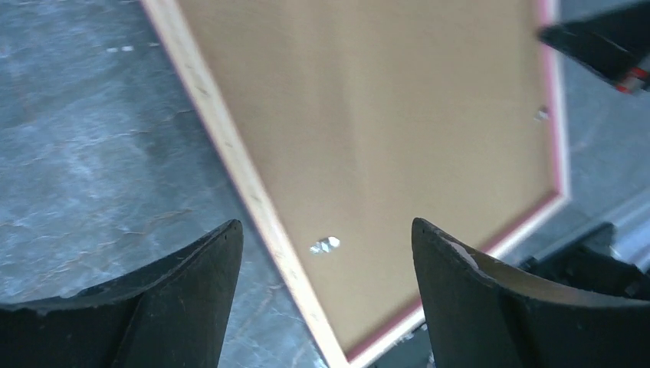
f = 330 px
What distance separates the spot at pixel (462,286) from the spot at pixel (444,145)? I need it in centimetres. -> Approximately 22.7 cm
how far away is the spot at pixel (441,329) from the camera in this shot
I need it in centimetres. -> Approximately 10.9 cm
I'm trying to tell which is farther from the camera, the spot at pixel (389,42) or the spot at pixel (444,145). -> The spot at pixel (444,145)
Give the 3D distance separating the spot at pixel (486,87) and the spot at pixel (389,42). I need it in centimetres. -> Approximately 11.8 cm
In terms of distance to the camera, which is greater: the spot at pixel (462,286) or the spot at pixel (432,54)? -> The spot at pixel (432,54)
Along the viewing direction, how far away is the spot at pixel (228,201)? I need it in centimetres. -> Approximately 22.4 cm
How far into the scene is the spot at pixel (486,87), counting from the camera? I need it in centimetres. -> Approximately 31.0 cm
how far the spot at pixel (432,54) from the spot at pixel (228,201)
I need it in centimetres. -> Approximately 20.1 cm
